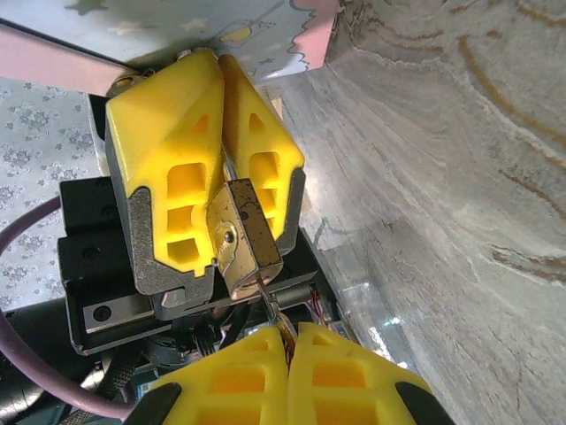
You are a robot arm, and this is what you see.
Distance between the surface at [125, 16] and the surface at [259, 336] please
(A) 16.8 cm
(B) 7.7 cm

(B)

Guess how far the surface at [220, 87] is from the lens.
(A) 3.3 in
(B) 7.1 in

(A)

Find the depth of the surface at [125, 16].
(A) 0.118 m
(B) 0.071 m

(B)

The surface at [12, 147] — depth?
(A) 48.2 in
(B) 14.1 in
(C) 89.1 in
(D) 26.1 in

(D)

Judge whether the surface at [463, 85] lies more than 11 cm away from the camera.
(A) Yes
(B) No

(B)

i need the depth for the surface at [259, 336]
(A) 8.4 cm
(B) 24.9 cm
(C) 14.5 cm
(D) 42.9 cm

(A)

